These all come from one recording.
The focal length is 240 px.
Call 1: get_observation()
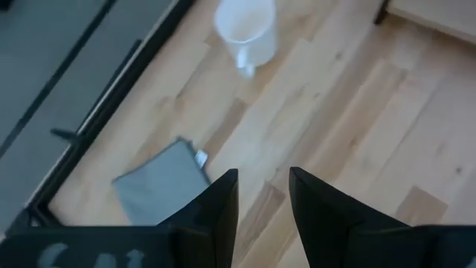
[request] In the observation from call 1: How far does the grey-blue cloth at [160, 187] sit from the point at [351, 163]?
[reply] 30.7 centimeters
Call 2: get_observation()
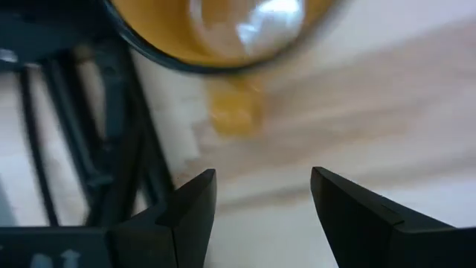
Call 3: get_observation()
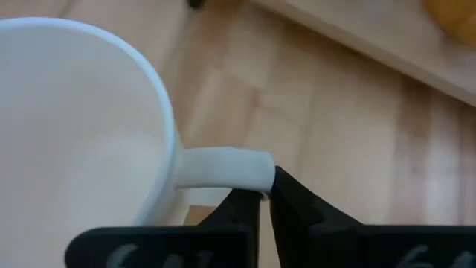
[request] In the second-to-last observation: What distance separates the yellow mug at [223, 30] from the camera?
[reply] 18.4 centimeters
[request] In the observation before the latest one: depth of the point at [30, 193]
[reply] 24.7 centimeters
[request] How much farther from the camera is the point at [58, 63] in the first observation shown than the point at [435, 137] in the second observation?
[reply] 152.3 centimeters
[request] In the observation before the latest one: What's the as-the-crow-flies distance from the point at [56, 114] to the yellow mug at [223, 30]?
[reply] 15.9 centimeters
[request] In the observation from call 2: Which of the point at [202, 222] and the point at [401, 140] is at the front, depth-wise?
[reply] the point at [202, 222]
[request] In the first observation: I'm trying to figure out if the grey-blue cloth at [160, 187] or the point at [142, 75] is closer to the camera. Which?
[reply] the grey-blue cloth at [160, 187]
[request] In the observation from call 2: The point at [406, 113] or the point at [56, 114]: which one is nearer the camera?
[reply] the point at [406, 113]
